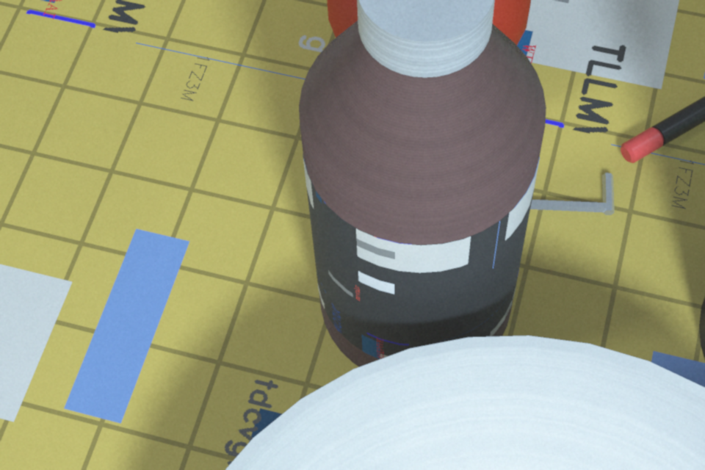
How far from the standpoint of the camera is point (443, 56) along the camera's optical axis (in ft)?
0.93

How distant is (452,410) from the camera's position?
0.37 meters

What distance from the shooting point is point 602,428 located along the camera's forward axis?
36.5 cm

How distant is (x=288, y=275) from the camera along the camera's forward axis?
0.42 metres

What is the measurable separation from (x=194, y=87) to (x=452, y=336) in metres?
0.14

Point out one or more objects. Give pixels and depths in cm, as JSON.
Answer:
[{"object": "hex key", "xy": [583, 205], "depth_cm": 43.0}]

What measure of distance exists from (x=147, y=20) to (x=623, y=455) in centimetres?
23.0

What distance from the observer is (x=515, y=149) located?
1.023 feet

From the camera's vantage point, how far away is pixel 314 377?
1.336 feet

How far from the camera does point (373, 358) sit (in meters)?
0.40

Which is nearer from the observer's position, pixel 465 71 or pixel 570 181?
pixel 465 71

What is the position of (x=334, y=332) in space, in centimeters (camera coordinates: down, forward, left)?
(3.0, 40.4, 0.6)

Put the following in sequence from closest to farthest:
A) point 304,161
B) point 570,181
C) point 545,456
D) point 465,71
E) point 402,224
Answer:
point 465,71 → point 402,224 → point 304,161 → point 545,456 → point 570,181

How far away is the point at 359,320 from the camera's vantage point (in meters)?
0.38

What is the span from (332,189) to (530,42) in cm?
17.0

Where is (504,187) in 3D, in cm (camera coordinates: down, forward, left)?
(-1.1, 31.3, -3.6)

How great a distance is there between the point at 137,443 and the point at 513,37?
174mm

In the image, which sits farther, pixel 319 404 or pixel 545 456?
pixel 545 456
